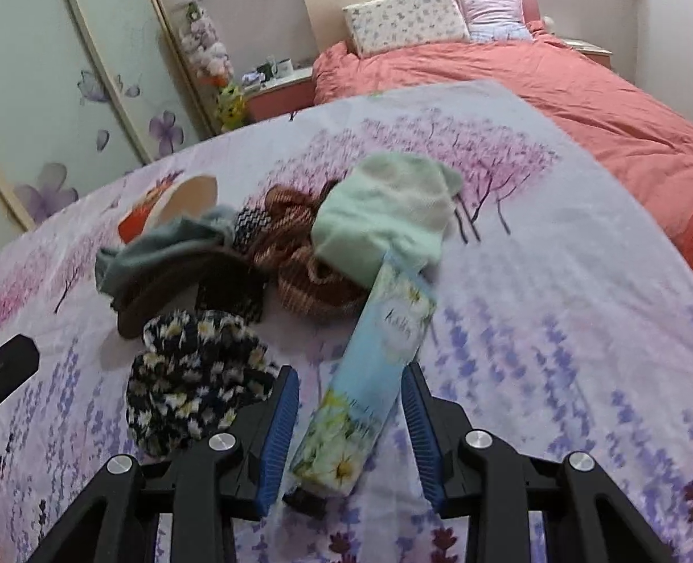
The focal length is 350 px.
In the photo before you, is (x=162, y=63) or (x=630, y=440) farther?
(x=162, y=63)

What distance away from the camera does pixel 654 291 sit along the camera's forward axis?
0.137 meters

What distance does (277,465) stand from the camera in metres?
0.083

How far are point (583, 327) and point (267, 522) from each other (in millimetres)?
166

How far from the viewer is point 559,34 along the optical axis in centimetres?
170.2

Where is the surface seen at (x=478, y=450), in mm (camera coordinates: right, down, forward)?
(30, 39, 70)

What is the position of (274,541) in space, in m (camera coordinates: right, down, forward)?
(-0.029, 0.103, 0.109)

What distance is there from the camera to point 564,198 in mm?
201

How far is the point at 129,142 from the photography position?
1.359 metres

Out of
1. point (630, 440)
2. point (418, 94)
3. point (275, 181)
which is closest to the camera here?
point (630, 440)

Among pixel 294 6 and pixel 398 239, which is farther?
pixel 294 6

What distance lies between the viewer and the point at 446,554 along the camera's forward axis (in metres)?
0.094

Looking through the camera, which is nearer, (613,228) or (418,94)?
(613,228)

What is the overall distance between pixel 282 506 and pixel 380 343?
0.259 ft

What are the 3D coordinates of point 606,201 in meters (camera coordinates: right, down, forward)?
(0.179, -0.056, 0.190)

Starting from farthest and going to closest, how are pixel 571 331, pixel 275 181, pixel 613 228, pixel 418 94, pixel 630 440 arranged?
pixel 418 94, pixel 275 181, pixel 613 228, pixel 571 331, pixel 630 440

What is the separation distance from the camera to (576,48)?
1488mm

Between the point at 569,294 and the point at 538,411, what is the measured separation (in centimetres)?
6.7

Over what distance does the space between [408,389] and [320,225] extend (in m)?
0.089

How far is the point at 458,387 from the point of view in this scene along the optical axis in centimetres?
14.0

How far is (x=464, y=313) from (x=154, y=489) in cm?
14.7

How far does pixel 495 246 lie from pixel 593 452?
0.404 feet

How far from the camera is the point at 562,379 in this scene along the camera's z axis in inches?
5.01
